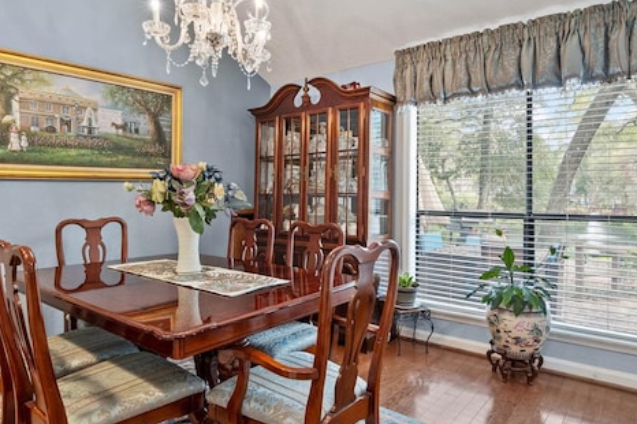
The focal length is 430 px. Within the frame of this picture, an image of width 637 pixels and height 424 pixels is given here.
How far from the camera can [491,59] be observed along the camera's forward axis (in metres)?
2.81

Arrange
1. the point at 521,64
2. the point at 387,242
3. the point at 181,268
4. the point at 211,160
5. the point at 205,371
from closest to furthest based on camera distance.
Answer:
the point at 387,242, the point at 205,371, the point at 181,268, the point at 521,64, the point at 211,160

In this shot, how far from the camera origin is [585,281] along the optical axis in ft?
8.82

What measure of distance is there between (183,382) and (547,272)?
2411 millimetres

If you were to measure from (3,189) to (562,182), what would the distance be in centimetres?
370

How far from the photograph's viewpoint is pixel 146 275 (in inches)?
85.8

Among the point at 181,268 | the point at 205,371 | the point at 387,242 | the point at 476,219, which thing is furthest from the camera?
the point at 476,219

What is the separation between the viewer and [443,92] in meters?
3.07

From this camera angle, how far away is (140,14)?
3.48m

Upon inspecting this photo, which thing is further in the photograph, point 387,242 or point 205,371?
point 205,371

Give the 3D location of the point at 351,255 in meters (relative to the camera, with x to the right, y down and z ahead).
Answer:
(0.11, 0.13, 1.35)

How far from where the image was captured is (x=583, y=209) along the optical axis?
2689 mm

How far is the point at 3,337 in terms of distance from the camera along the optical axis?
1.53 meters

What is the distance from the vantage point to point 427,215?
3.48 meters

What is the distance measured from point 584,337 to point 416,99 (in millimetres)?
2025

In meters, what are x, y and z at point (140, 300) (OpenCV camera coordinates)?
(-0.68, 0.34, 1.73)

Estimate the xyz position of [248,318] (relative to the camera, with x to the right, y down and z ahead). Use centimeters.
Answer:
(-23, 36, 148)

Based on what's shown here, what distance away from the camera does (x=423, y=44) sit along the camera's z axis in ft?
10.4

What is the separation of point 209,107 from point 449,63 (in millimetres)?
2186

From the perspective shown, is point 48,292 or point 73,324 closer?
point 48,292

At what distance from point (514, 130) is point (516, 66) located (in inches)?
18.9

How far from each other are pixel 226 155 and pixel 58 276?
2.16 m
